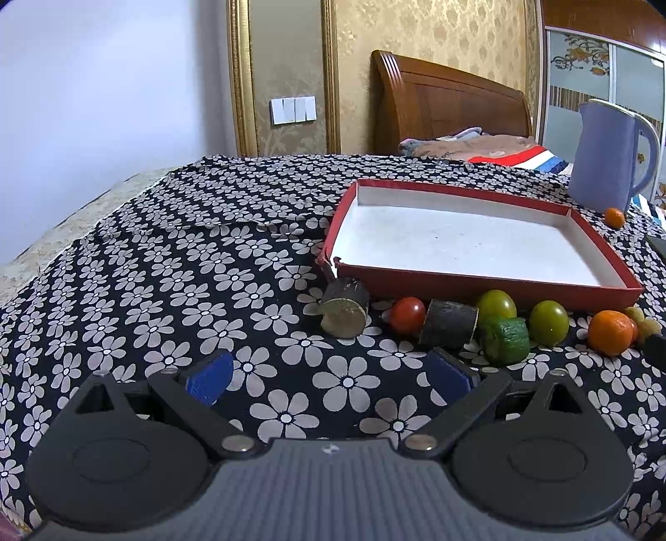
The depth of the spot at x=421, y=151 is 1127 millimetres.
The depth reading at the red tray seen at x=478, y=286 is 219 millimetres.
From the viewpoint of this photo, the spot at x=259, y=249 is 323 millimetres away.
